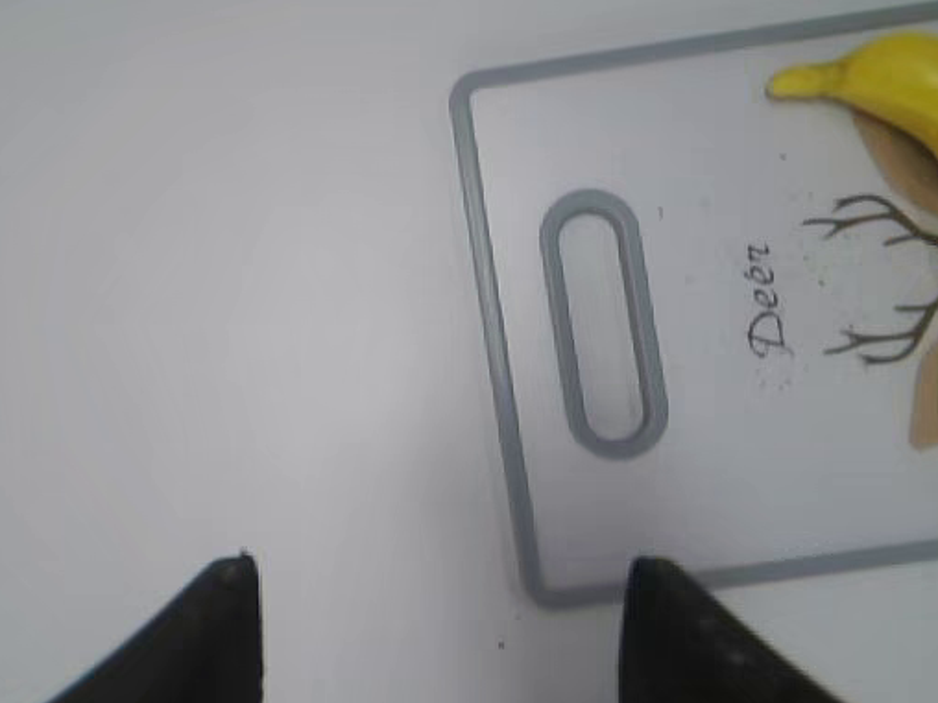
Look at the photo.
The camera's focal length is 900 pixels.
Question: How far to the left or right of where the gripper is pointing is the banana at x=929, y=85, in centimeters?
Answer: 18.2 cm right

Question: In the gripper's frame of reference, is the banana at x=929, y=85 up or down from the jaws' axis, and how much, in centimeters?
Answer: 5.9 cm up

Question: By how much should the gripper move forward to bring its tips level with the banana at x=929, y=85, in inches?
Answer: 9.9 in

